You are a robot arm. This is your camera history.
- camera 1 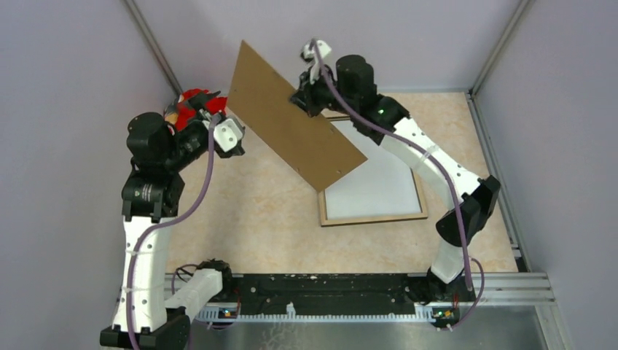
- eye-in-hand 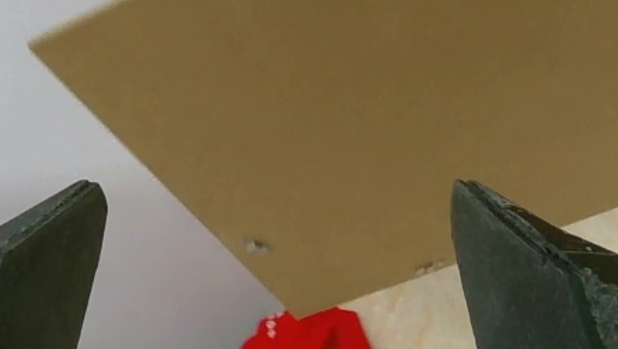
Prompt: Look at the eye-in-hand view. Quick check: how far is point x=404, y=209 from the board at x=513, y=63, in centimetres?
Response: It's about 11.2cm.

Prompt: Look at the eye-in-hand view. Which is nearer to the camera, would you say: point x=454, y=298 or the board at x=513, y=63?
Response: The board at x=513, y=63 is closer to the camera.

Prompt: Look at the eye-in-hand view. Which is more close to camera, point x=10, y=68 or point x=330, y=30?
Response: It's point x=330, y=30.

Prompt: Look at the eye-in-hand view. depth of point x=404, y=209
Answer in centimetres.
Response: It's about 36.4cm away.

